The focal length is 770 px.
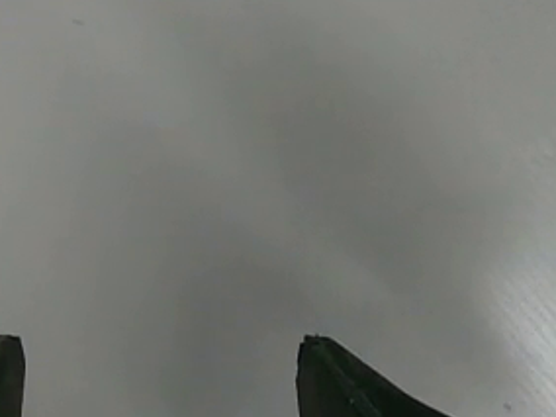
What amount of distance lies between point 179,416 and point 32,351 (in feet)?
0.22

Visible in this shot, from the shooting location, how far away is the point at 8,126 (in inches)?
12.23

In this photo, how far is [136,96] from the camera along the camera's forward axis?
30.1 centimetres

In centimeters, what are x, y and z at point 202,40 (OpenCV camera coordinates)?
(-2.9, -6.4, 29.7)

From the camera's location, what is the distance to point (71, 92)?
12.05 inches

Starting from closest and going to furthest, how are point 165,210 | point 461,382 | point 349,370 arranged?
point 349,370 < point 461,382 < point 165,210

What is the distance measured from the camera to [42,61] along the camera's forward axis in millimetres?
310

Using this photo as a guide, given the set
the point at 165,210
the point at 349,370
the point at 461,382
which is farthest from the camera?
the point at 165,210

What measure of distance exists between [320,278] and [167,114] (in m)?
0.09

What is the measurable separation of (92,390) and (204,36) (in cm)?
14.5

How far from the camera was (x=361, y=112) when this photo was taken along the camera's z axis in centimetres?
28.4

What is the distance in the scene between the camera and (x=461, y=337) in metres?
0.27

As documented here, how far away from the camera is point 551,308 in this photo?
0.27 m

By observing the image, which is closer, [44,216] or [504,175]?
[504,175]

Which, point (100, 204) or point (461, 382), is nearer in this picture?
point (461, 382)

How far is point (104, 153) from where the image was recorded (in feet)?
0.99

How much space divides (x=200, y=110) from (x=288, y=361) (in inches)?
3.93

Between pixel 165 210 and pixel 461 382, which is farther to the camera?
pixel 165 210

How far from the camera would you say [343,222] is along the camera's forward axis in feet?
0.93

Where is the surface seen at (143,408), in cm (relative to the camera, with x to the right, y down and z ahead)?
(-5.2, 7.8, 29.2)

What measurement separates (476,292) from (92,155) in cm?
15.3

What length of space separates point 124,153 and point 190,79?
3.9cm

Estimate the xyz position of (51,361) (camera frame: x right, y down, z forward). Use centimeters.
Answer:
(-9.1, 6.2, 30.1)
